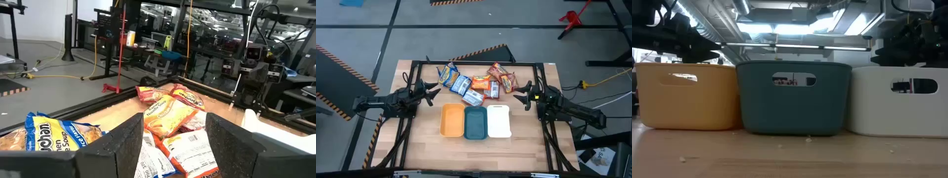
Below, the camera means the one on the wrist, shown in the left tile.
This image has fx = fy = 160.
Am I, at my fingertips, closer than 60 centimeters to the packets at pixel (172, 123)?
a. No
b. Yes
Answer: b. Yes
